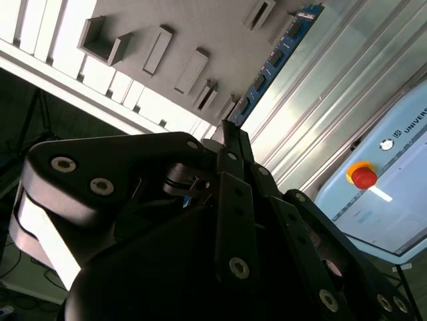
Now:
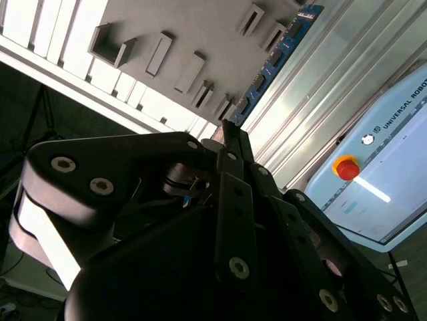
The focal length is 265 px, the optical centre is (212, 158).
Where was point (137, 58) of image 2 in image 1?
[133, 55]
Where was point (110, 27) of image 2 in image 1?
[103, 21]
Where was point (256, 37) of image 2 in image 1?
[266, 31]
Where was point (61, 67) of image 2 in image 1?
[50, 65]
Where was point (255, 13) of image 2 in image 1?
[265, 4]
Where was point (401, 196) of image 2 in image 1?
[418, 207]
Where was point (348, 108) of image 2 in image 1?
[364, 110]
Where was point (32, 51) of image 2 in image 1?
[18, 47]
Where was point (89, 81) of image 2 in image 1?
[81, 81]
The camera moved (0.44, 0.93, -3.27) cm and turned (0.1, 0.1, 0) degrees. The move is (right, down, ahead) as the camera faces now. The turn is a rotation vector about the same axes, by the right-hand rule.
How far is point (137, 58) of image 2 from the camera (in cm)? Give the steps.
Same point in image 1: (133, 55)
Lens distortion: small
Without the rotation = (133, 55) rotated by (-0.1, -0.1, 0) degrees = (133, 55)
Shift in x = 133 - 137 = -4 px, too small to triangulate
Depth ≈ 34.7 cm
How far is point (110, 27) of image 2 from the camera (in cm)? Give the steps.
Same point in image 1: (103, 21)
Lens distortion: small
Without the rotation = (103, 21) rotated by (-0.1, -0.1, 0) degrees = (103, 21)
Shift in x = 103 - 110 = -7 px, too small to triangulate
Depth ≈ 32.8 cm
